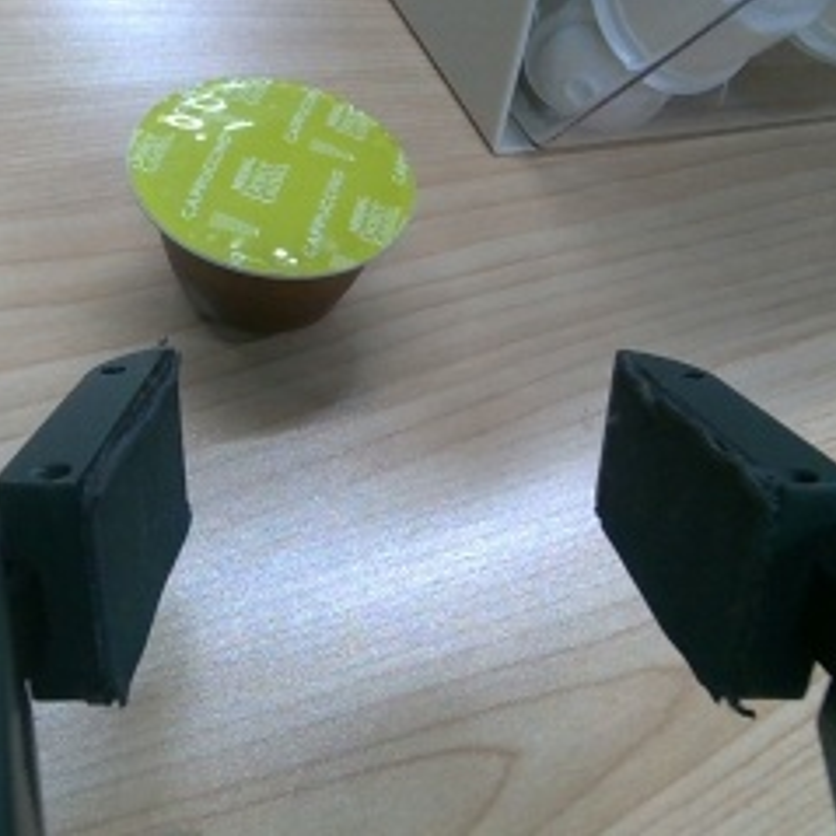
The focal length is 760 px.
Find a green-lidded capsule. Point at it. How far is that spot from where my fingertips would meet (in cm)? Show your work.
Where the fingertips would meet: at (380, 383), depth ~ 10.8 cm
Green-lidded capsule: at (271, 197), depth ~ 13.6 cm
Ahead = object depth - fingertip depth = 13.6 - 10.8 = 2.8 cm
Right of the fingertips ~ -1.8 cm
Down from the fingertips ~ -3.4 cm
Straight-line distance = sqrt(ahead**2 + right**2 + down**2) = sqrt(2.8**2 + (-1.8)**2 + (-3.4)**2) = 4.8 cm
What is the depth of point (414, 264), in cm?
18.4
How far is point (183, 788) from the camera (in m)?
0.116
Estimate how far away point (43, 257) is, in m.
0.165
